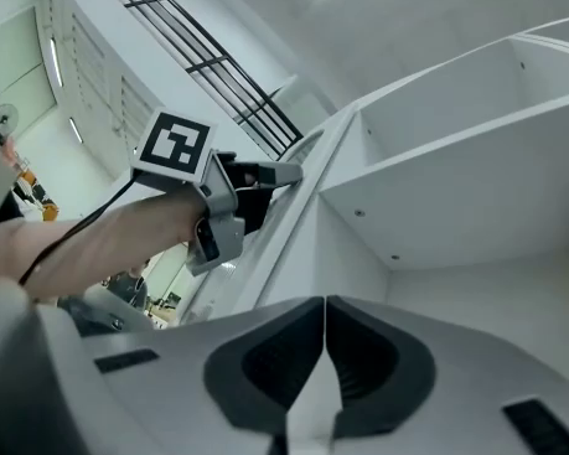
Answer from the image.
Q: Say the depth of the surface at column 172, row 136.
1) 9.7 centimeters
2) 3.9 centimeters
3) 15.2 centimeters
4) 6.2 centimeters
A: 3
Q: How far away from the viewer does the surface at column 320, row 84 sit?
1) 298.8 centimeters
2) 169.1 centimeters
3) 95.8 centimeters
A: 1
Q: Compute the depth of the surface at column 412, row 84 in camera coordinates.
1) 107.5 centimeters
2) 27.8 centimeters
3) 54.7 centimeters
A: 2
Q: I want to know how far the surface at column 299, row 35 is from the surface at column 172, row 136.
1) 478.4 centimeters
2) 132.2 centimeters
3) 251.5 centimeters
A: 1
